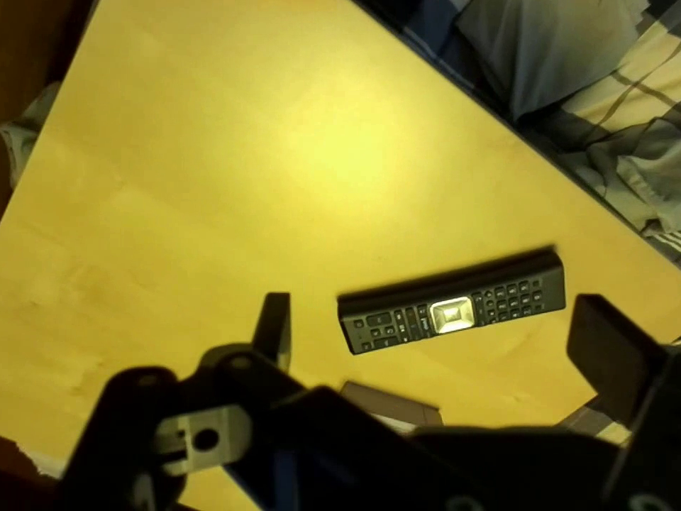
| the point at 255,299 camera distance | 18 inches |
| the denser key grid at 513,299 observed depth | 17 inches |
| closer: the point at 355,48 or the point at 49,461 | The point at 355,48 |
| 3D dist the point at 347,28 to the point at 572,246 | 10 inches |
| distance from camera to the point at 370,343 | 18 inches |
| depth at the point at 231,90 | 14 inches |
